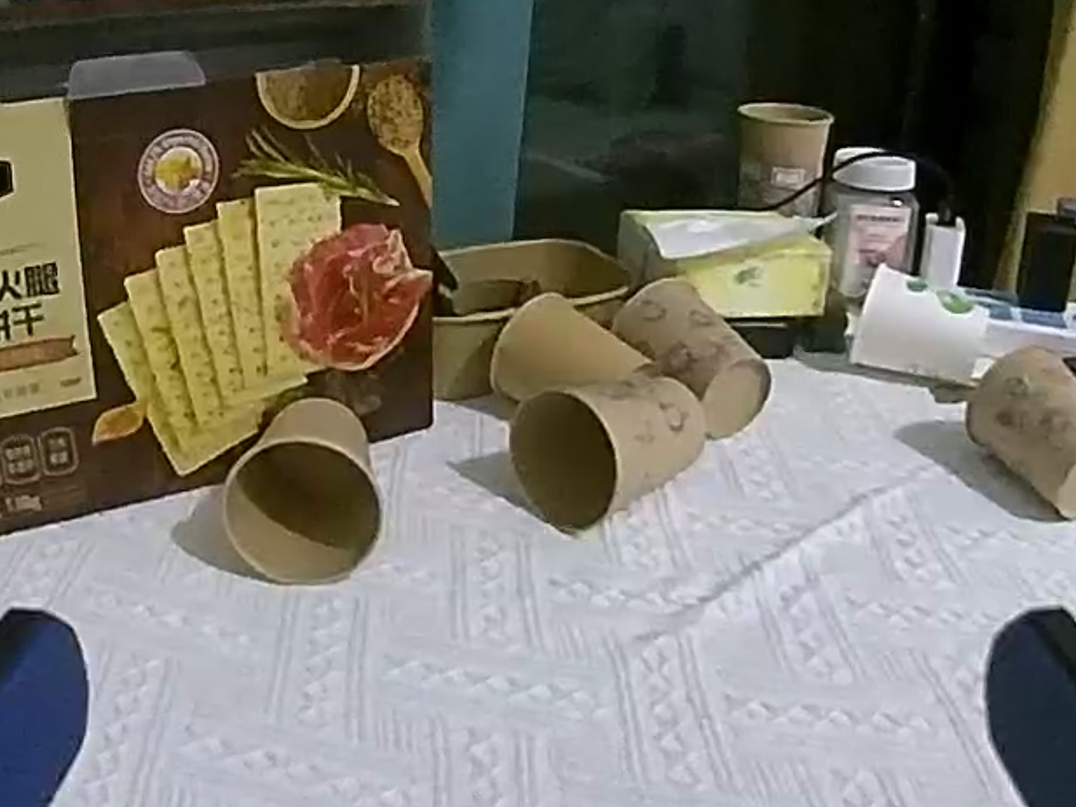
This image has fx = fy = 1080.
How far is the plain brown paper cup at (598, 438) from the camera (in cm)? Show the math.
Physical size ≈ 10.0 cm
Endpoints: (521, 484), (685, 388)
Size in pixels = √((685 - 521)² + (484 - 388)²) = 190 px
Depth = focal length · physical size / size in pixels = 1080 · 10.0 / 190 = 56.8 cm
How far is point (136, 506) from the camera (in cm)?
54.0
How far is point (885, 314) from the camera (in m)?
0.691
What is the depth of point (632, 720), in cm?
41.0
